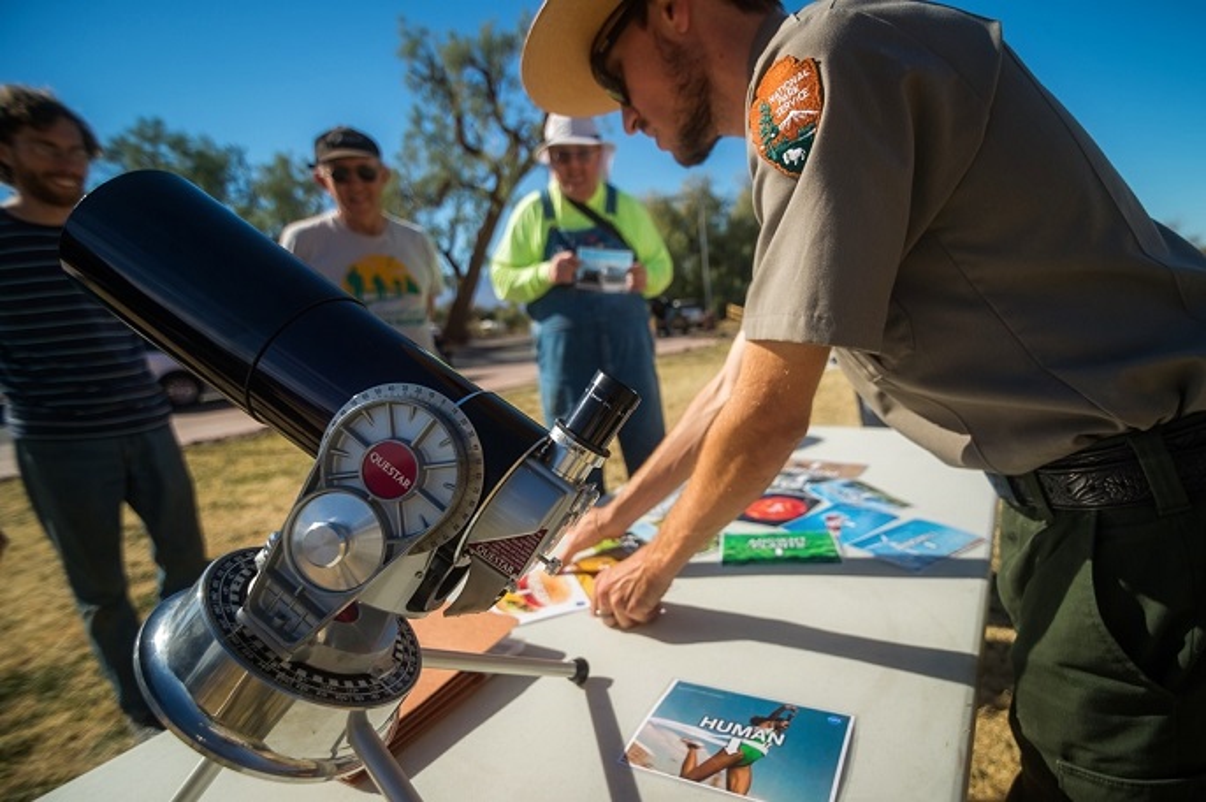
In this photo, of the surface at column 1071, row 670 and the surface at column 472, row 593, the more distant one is the surface at column 1071, row 670.
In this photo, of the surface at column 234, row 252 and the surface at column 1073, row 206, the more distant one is the surface at column 1073, row 206.
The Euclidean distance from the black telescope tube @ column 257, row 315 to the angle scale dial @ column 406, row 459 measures 0.134 metres.
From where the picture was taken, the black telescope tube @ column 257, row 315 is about 0.442 metres away.
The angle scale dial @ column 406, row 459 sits 0.397 metres from the camera.
